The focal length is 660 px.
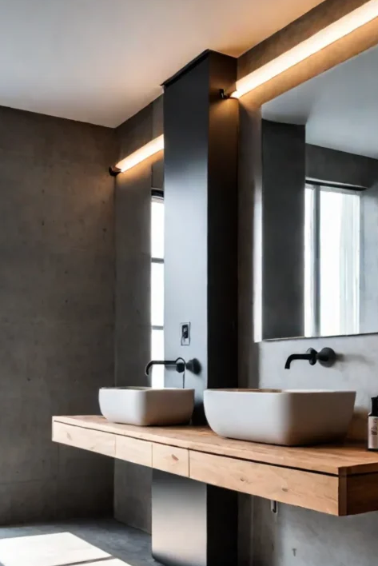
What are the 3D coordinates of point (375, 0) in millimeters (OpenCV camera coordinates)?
(782, -1187, 2896)

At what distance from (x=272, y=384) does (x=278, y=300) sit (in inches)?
16.7

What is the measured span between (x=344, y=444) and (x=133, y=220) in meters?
2.58

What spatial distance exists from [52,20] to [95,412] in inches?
104

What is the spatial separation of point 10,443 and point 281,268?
231 cm

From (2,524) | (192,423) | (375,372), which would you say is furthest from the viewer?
(2,524)

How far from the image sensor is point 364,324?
2.82 metres

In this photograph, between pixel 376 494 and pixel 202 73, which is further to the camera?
pixel 202 73

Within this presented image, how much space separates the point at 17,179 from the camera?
4.58 meters

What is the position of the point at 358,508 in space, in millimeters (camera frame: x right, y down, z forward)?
(518, 687, 1986)

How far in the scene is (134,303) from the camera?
4597 millimetres

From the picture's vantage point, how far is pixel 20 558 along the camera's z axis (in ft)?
11.7

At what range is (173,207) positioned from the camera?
384 centimetres

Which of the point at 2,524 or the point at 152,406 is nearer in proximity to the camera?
the point at 152,406

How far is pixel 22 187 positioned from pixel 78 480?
2124mm

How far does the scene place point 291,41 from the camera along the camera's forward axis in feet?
11.2

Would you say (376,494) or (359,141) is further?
(359,141)

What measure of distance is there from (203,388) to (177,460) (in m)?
0.82

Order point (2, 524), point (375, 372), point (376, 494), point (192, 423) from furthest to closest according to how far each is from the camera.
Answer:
point (2, 524) > point (192, 423) > point (375, 372) > point (376, 494)

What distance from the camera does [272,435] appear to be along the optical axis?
2416 millimetres

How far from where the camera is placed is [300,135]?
10.7 ft

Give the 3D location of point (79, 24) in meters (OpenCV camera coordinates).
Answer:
(-0.57, -1.34, 3.49)

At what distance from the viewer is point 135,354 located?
4.54 m
